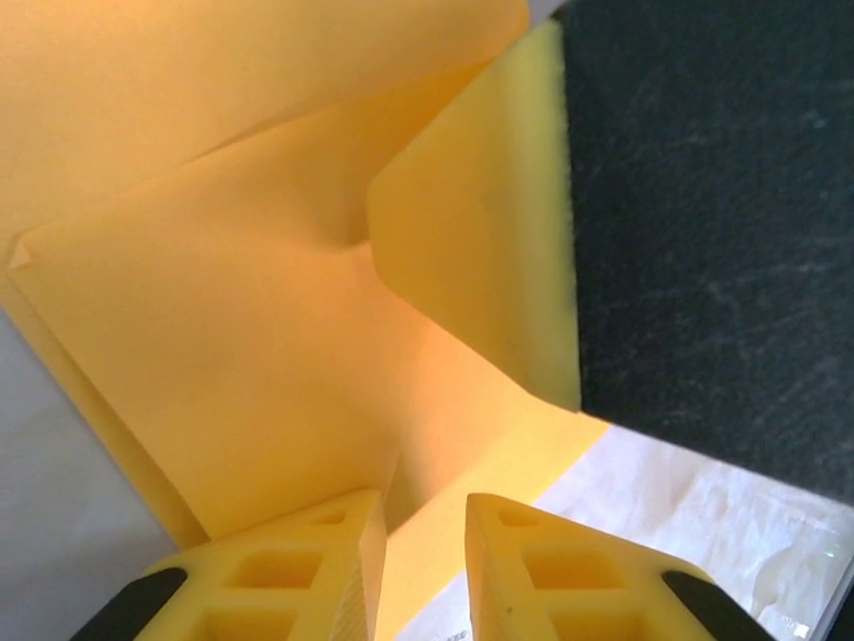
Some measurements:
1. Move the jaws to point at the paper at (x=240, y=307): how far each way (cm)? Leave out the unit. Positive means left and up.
2.7, 4.1
